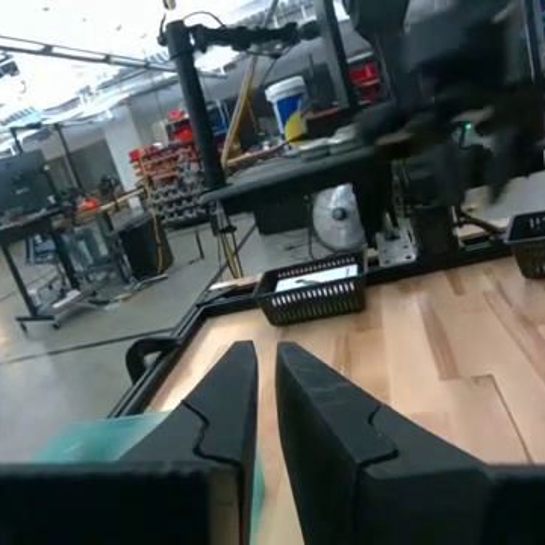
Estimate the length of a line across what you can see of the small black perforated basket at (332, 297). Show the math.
Actual span ~ 13.9 cm
Opposite edges: (257, 299), (364, 280)
Span in the image = sqrt((364 - 257)**2 + (299 - 280)**2) = 109 px
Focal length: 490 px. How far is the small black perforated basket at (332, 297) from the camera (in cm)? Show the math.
Depth = focal length * actual span / span in the image = 490 * 13.9 / 109 = 62.5 cm
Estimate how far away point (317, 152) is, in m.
1.110
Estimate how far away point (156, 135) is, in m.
5.058
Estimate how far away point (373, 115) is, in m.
0.411
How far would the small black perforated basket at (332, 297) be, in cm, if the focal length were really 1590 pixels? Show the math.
Depth = focal length * actual span / span in the image = 1590 * 13.9 / 109 = 202.8 cm
